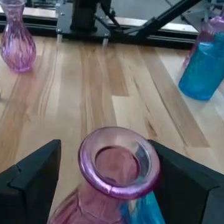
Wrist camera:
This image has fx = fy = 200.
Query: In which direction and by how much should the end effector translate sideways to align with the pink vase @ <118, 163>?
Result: 0.4 cm to the right
